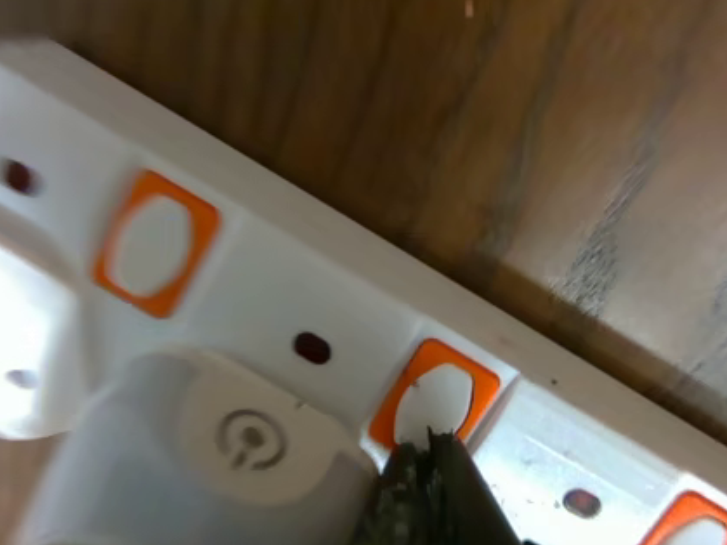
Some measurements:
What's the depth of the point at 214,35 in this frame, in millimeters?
100mm
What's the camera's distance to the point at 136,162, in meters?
0.093m
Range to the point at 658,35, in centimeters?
8.2cm
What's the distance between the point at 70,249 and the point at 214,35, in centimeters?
4.4cm
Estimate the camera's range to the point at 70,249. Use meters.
0.096m
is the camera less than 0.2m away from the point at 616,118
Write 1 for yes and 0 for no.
1
